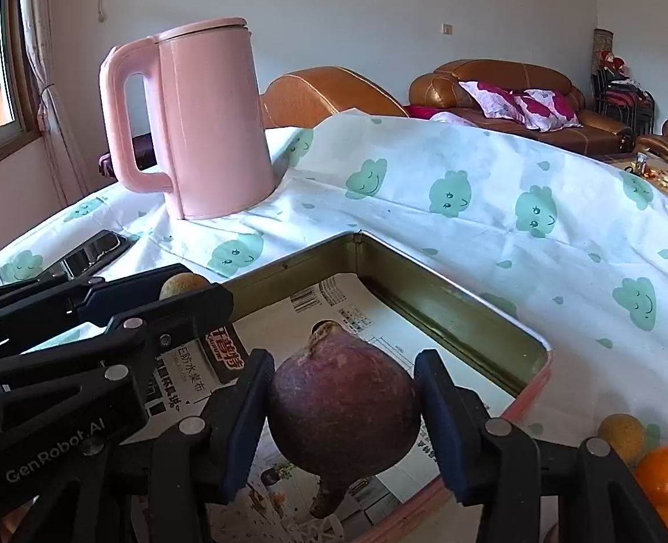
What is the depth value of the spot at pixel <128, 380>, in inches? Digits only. 3.1
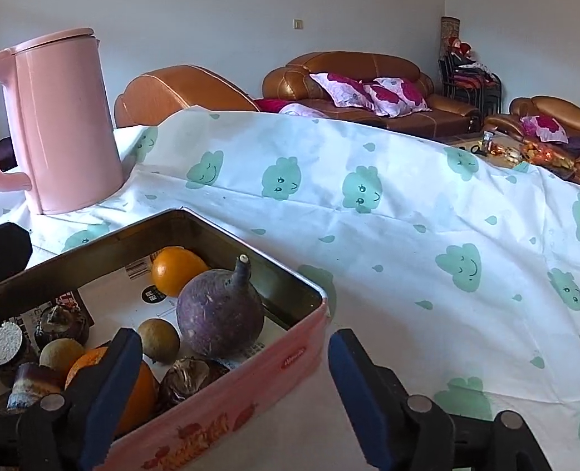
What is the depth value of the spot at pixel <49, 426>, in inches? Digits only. 2.1
